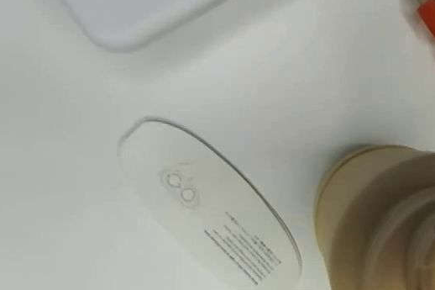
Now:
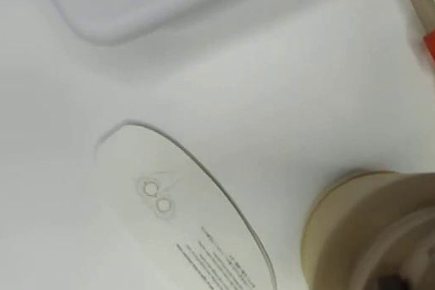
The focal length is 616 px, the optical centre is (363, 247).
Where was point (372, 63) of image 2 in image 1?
[370, 39]
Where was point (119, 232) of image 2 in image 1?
[149, 224]
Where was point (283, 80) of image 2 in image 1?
[287, 64]
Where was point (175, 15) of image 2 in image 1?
[185, 17]
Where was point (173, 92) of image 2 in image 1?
[185, 87]
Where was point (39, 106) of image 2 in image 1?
[62, 113]
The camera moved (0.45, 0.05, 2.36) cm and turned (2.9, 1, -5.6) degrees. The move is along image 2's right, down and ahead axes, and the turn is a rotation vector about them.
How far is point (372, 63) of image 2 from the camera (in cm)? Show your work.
Same point in image 1: (370, 39)
Lens distortion: small
Corrected for the turn = (370, 39) rotated by (-2.9, -1, 5.6) degrees = (378, 74)
Disparity in y = 74 - 63 = 11 px
Pixels from centre = 74 - 247 = -173 px
Depth = (focal length · move down - pixels from centre · move ahead) / disparity = (616 · 0.05 - (-173) · 2.36) / 11 = (30.8 - (-408.28)) / 11 = 439.08 / 11 = 39.9 cm
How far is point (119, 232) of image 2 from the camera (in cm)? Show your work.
Same point in image 1: (149, 224)
Lens distortion: small
Corrected for the turn = (149, 224) rotated by (-2.9, -1, 5.6) degrees = (139, 234)
Disparity in x = 139 - 119 = 20 px
Pixels from centre = 139 - 363 = -224 px
Depth = (focal length · move right - pixels from centre · move ahead) / disparity = (616 · 0.45 - (-224) · 2.36) / 20 = (277.2 - (-528.64)) / 20 = 805.84 / 20 = 40.3 cm
